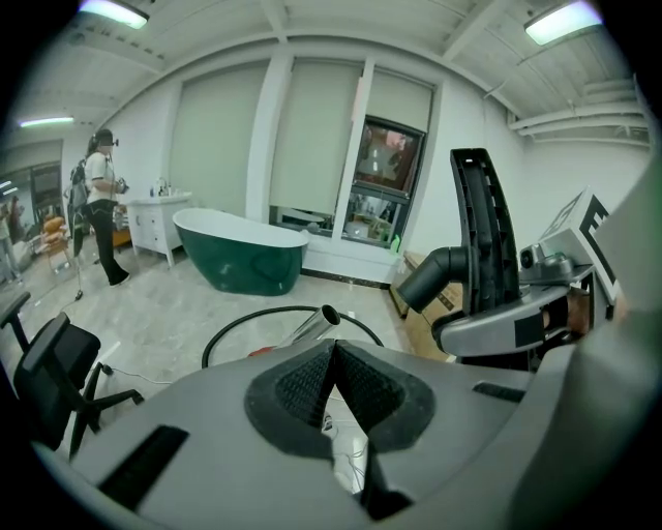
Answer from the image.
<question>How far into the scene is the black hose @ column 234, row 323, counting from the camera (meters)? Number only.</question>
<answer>0.97</answer>
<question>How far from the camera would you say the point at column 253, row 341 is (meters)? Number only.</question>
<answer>0.91</answer>
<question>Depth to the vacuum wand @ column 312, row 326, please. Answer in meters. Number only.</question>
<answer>0.19</answer>
